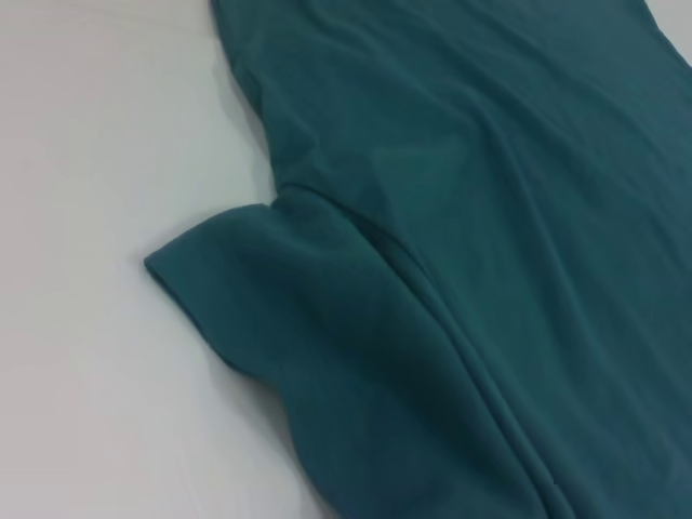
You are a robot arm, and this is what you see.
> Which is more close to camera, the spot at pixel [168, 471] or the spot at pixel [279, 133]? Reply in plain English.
The spot at pixel [168, 471] is closest.
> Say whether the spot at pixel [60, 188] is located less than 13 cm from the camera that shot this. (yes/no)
no
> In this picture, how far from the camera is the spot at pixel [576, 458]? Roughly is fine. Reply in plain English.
The spot at pixel [576, 458] sits about 25 cm away.
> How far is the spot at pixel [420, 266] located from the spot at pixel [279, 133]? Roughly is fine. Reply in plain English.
It comes to 9 cm.
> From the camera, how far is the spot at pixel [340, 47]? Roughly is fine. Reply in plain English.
Around 38 cm.
